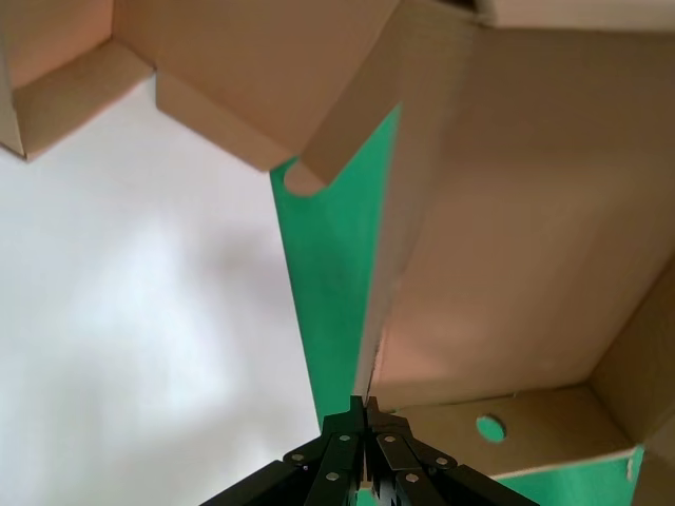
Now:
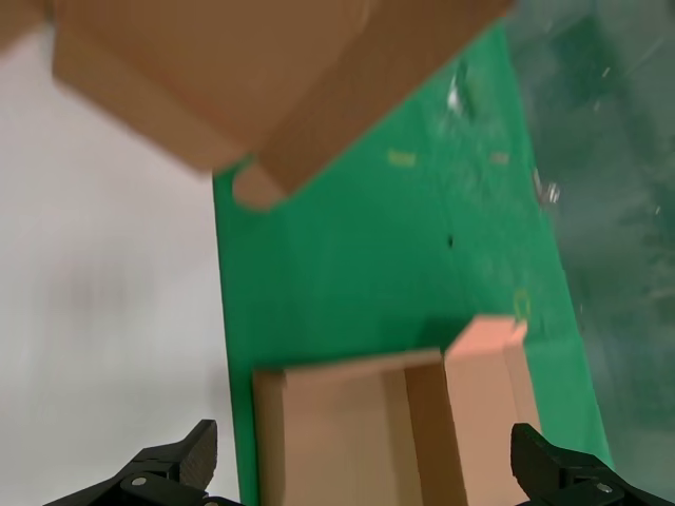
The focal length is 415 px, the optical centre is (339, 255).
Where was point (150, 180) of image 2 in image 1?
[225, 174]
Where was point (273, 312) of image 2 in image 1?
[324, 270]
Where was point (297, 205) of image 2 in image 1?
[333, 193]
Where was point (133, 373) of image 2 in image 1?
[226, 307]
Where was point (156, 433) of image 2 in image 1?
[247, 351]
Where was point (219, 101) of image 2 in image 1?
[272, 114]
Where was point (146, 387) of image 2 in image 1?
[236, 317]
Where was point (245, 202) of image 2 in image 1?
[294, 190]
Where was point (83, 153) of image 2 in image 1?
[179, 155]
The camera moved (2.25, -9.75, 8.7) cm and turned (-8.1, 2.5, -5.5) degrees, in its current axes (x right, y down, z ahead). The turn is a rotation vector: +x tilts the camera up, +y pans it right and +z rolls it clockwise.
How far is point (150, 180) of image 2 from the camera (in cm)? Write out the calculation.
Same point in image 1: (225, 174)
Lens distortion: small
Corrected for the turn = (225, 174) rotated by (8.1, -2.5, 5.5) degrees = (212, 97)
Shift in y = 97 − 180 = -83 px
Pixels from centre = 97 − 255 = -158 px
Depth = (focal length × move down − pixels from centre × move ahead) / shift = (415 × (-9.75) − (-158) × 8.7) / (-83) = (-4046.25 − (-1374.6)) / (-83) = -2671.65 / (-83) = 32.2 cm
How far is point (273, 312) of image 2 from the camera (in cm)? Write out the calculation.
Same point in image 1: (324, 270)
Lens distortion: small
Corrected for the turn = (324, 270) rotated by (8.1, -2.5, 5.5) degrees = (307, 209)
Shift in y = 209 − 312 = -103 px
Pixels from centre = 209 − 255 = -46 px
Depth = (focal length × move down − pixels from centre × move ahead) / shift = (415 × (-9.75) − (-46) × 8.7) / (-103) = (-4046.25 − (-400.2)) / (-103) = -3646.05 / (-103) = 35.4 cm
